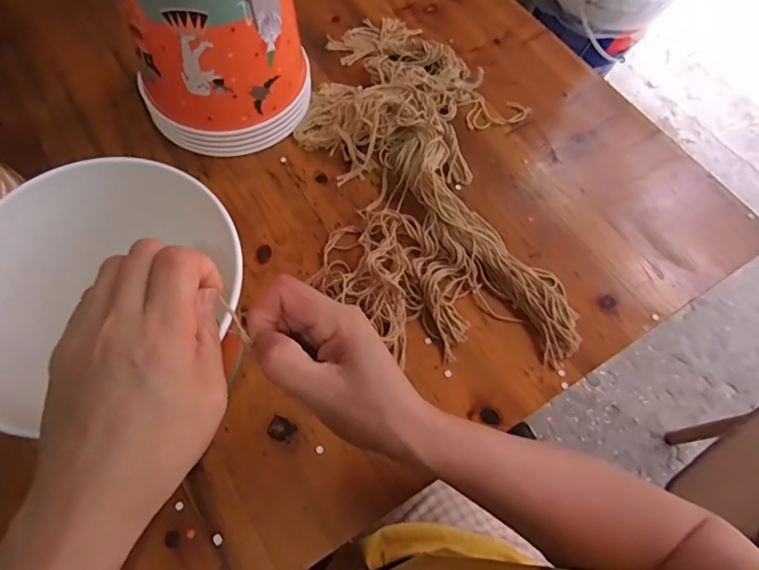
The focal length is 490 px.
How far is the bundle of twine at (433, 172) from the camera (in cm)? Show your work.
Edges: (366, 21), (448, 360)
Physical size ≈ 32.9 cm
Size in pixels = √((448 − 366)² + (360 − 21)²) = 349 px
Distance from the camera = focal length × physical size ÷ size in pixels = 490 × 32.9 ÷ 349 = 46.2 cm
